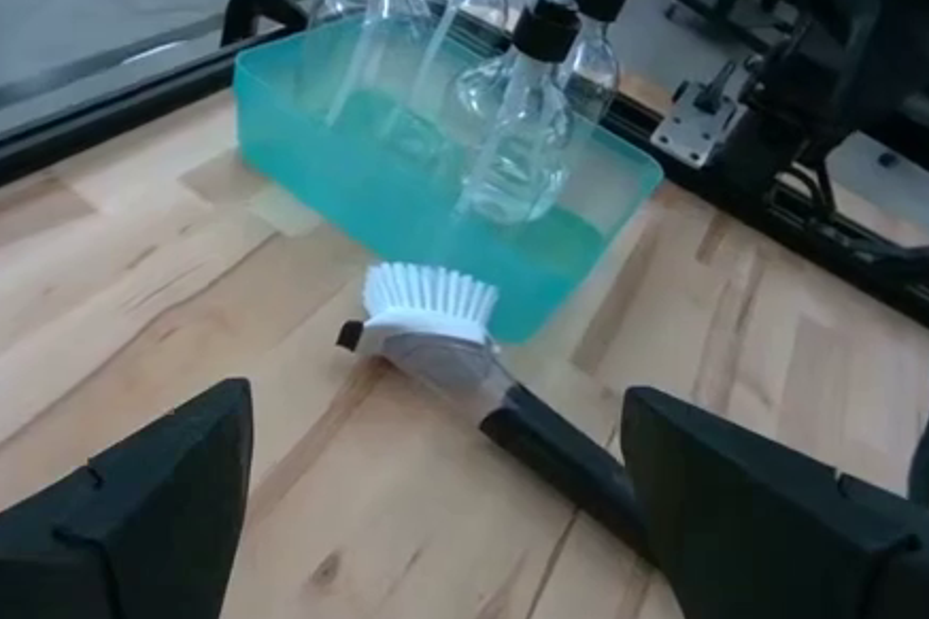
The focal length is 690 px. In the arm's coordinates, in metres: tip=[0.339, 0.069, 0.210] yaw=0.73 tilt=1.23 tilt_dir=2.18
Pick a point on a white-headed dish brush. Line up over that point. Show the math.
White-headed dish brush: at (432, 298)
Going straight down, the gripper lands: below the picture
Offset right in the picture ~ 0.067 m
Offset up in the picture ~ 0.214 m
Picture right, in the arm's axes = (cos(yaw), sin(yaw)) = (cos(0.73), sin(0.73)) = (0.745, 0.667)
Picture up, in the arm's axes = (-sin(yaw), cos(yaw)) = (-0.667, 0.745)
Move = offset right * picture right + offset up * picture up = 0.067 * (0.745, 0.667) + 0.214 * (-0.667, 0.745) = (-0.093, 0.204) m
Target = tip + move = (0.339, 0.069) + (-0.093, 0.204) = (0.246, 0.273) m
Length of the move = sqrt((-0.093)**2 + 0.204**2) = 0.224 m
Lined up already (within 0.02 m)? 0.224 >= 0.02, so no
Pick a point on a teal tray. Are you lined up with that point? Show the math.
Teal tray: at (339, 107)
Going straight down, the gripper lands: below the picture
Offset right in the picture ~ -0.001 m
Offset up in the picture ~ 0.345 m
Picture right, in the arm's axes = (cos(yaw), sin(yaw)) = (cos(0.73), sin(0.73)) = (0.745, 0.667)
Picture up, in the arm's axes = (-sin(yaw), cos(yaw)) = (-0.667, 0.745)
Move = offset right * picture right + offset up * picture up = -0.001 * (0.745, 0.667) + 0.345 * (-0.667, 0.745) = (-0.231, 0.256) m
Target = tip + move = (0.339, 0.069) + (-0.231, 0.256) = (0.108, 0.325) m
Length of the move = sqrt((-0.231)**2 + 0.256**2) = 0.345 m
Lined up (within 0.02 m)? 0.345 >= 0.02, so no
